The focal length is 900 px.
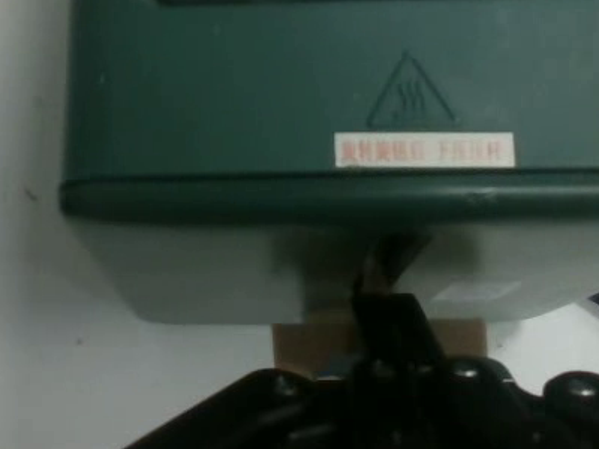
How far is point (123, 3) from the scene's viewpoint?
161 millimetres

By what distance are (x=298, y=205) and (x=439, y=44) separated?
3.8cm

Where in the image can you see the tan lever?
(313,346)

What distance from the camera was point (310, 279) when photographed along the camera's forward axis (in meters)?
0.215

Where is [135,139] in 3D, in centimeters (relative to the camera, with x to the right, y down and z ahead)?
(-2.9, -1.5, 15.7)

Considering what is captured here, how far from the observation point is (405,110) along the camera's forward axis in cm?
16.0

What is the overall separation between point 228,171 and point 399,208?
3.1cm

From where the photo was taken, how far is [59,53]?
0.331m

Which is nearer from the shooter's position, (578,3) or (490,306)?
(578,3)

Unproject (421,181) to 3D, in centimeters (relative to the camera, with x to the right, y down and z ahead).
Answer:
(2.1, -0.7, 15.9)

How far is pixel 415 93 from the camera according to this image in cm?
16.0

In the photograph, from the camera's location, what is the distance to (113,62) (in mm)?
159

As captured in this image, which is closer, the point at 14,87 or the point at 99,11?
the point at 99,11

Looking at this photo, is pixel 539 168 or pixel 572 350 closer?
pixel 539 168

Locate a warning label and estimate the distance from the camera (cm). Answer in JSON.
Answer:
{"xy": [426, 148], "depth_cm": 15.9}

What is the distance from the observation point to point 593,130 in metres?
0.161

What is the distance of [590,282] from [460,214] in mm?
79

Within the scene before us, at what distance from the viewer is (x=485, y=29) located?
0.163m
